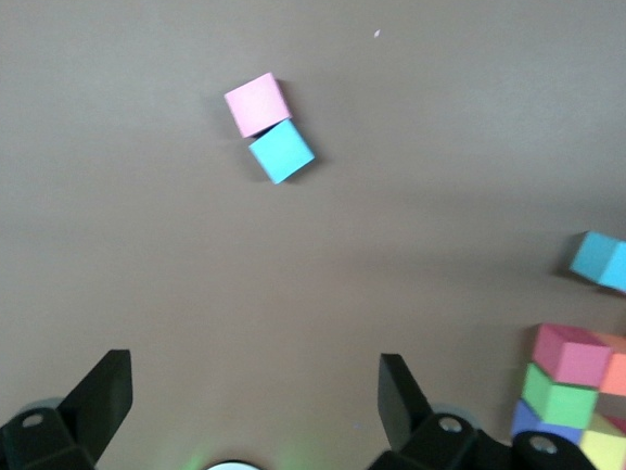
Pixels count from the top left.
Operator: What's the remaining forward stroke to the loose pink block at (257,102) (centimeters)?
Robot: 37.9 centimetres
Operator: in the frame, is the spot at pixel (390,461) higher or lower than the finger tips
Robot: lower
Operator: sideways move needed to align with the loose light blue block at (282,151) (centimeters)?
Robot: right by 1.0 centimetres
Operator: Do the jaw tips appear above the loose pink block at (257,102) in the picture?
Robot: no
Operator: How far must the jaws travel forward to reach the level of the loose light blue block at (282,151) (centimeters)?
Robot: 38.3 centimetres
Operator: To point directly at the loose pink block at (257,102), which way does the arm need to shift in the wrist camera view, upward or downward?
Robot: up
